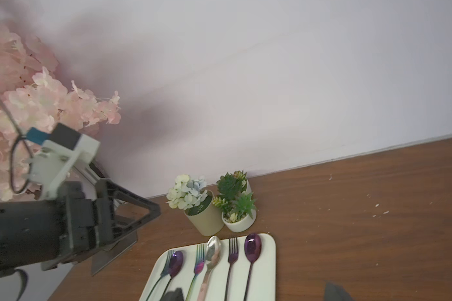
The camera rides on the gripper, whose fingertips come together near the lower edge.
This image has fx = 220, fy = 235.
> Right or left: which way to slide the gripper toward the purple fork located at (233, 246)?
left
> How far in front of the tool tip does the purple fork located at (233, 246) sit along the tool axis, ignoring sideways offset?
30.2 cm
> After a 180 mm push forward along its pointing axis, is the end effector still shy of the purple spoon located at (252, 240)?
yes
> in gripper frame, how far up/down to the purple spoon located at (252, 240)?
down by 22.0 cm
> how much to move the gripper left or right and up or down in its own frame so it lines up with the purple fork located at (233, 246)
left by 3.3 cm; down by 25.3 cm
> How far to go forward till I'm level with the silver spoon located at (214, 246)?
30.3 cm
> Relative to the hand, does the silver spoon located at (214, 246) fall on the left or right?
left
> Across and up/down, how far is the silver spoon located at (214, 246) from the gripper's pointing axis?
left by 7.6 cm; down by 25.4 cm
